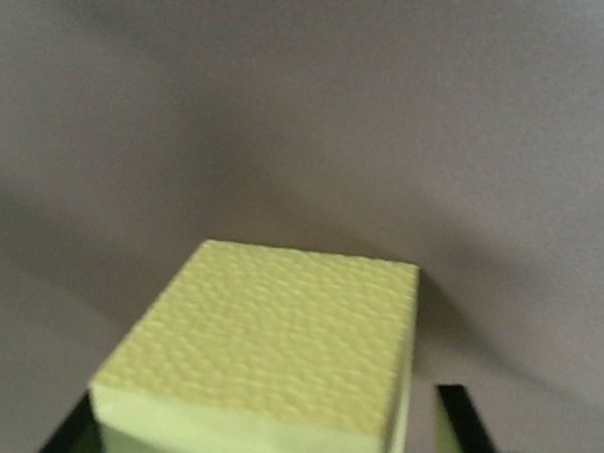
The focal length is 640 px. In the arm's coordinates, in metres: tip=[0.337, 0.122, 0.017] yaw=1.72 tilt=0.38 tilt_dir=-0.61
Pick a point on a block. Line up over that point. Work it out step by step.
Block: at (260, 432)
Going straight down, the gripper lands at: (278, 402)
Offset right in the picture: about 0.009 m (measured parallel to the ground, though from here the point appears left of the landing spot)
Offset up in the picture: about 0.028 m (measured parallel to the ground, though from here the point appears below the landing spot)
Picture right, in the arm's axes = (cos(yaw), sin(yaw)) = (cos(1.72), sin(1.72)) = (-0.149, 0.989)
Picture up, in the arm's axes = (-sin(yaw), cos(yaw)) = (-0.989, -0.149)
Move = offset right * picture right + offset up * picture up = 0.009 * (-0.149, 0.989) + 0.028 * (-0.989, -0.149) = (-0.029, 0.005) m
Target = tip + move = (0.337, 0.122) + (-0.029, 0.005) = (0.308, 0.127) m
Distance to move = sqrt((-0.029)^2 + 0.005^2) = 0.029 m
Lined up before moving (within 0.02 m)? 0.029 >= 0.02, so no
